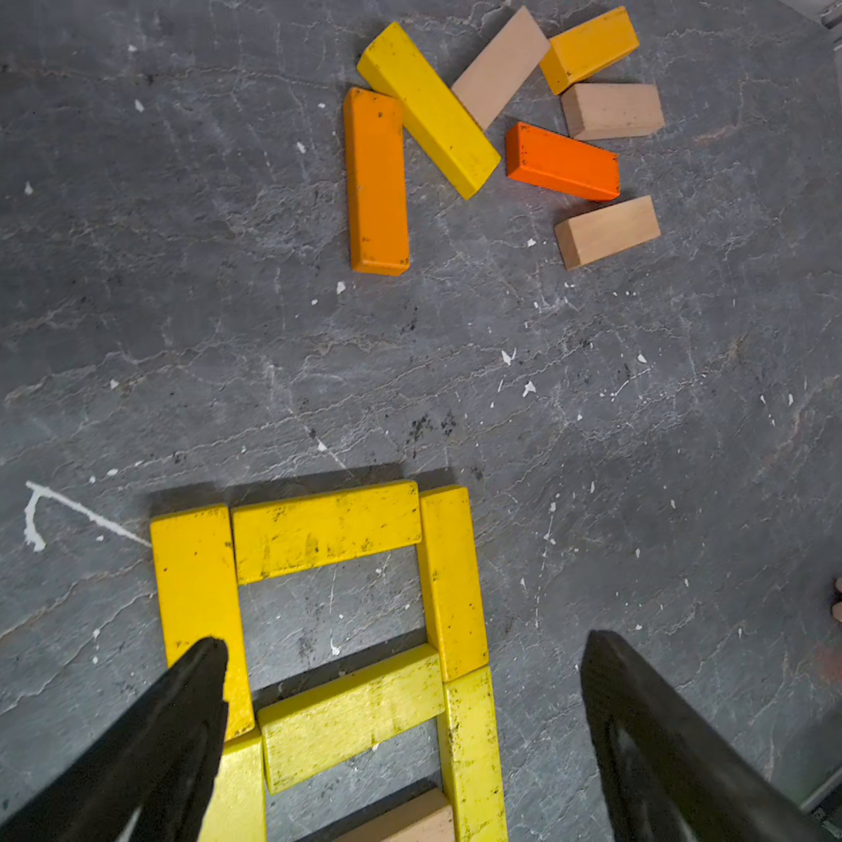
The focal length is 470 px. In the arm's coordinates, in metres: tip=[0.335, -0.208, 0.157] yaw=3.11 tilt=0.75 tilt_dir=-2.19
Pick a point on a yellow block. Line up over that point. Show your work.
Yellow block: at (393, 65)
Where the gripper would land: (277, 562)
Error right in the picture ≈ 0.052 m
Error up in the picture ≈ 0.241 m
Picture right, in the arm's axes = (cos(yaw), sin(yaw)) = (cos(3.11), sin(3.11)) = (-1.000, 0.032)
Picture up, in the arm's axes = (-sin(yaw), cos(yaw)) = (-0.032, -1.000)
Move = error right * picture right + error up * picture up = 0.052 * (-1.000, 0.032) + 0.241 * (-0.032, -1.000) = (-0.060, -0.239) m
New position = tip + move = (0.335, -0.208) + (-0.060, -0.239) = (0.275, -0.447) m
Length of the move = sqrt((-0.060)^2 + (-0.239)^2) = 0.246 m
Already lined up (within 0.02 m)? 0.246 >= 0.02, so no
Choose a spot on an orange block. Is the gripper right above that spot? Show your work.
Orange block: at (552, 162)
Where the gripper would land: (277, 562)
Error right in the picture ≈ 0.166 m
Error up in the picture ≈ 0.221 m
Picture right, in the arm's axes = (cos(yaw), sin(yaw)) = (cos(3.11), sin(3.11)) = (-1.000, 0.032)
Picture up, in the arm's axes = (-sin(yaw), cos(yaw)) = (-0.032, -1.000)
Move = error right * picture right + error up * picture up = 0.166 * (-1.000, 0.032) + 0.221 * (-0.032, -1.000) = (-0.173, -0.216) m
New position = tip + move = (0.335, -0.208) + (-0.173, -0.216) = (0.162, -0.424) m
Length of the move = sqrt((-0.173)^2 + (-0.216)^2) = 0.277 m
Lined up (within 0.02 m)? 0.277 >= 0.02, so no
